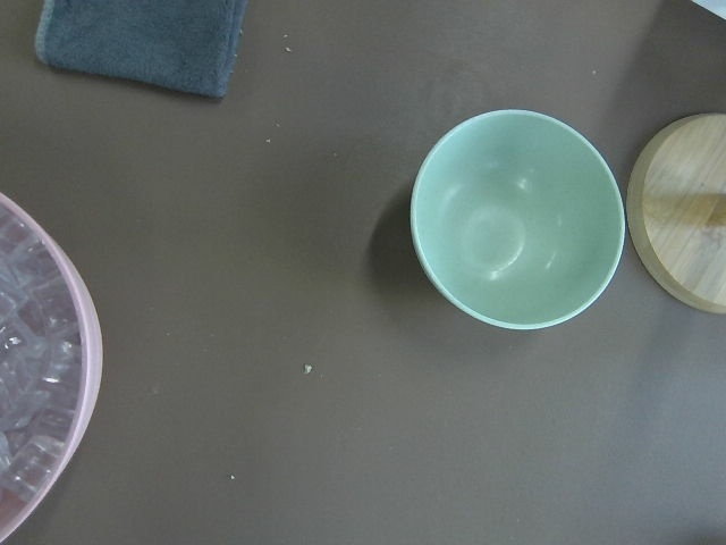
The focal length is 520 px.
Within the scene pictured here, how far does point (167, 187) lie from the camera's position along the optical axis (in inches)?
13.72

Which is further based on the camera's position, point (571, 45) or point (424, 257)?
point (571, 45)

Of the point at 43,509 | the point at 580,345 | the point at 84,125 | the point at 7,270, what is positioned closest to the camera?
the point at 7,270

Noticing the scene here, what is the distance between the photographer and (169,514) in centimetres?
32.8

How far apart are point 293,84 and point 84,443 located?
271mm

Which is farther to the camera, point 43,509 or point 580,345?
point 580,345

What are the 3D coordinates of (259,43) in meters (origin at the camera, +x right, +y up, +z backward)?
(-0.073, 0.159, -0.366)

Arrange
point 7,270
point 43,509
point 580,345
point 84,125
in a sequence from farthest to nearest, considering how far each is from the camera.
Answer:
point 580,345, point 84,125, point 43,509, point 7,270

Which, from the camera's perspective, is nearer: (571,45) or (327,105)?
(327,105)

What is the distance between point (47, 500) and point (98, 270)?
0.144 m

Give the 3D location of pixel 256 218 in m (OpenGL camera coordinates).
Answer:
(-0.072, 0.035, -0.353)

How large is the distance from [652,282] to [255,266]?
28.5cm

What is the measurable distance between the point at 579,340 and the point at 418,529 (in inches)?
6.71

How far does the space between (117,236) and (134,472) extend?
15.0 cm

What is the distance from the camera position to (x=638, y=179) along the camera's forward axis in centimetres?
38.2

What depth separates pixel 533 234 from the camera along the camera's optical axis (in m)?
0.358

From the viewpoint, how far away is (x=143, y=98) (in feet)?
1.157

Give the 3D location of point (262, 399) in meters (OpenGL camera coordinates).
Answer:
(-0.066, -0.083, -0.342)

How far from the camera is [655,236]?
37.5 cm

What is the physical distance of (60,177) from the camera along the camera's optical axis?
0.341m

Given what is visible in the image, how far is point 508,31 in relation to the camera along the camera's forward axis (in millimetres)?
390

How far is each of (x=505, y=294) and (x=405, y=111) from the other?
146 mm

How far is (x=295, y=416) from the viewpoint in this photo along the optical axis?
0.343 metres
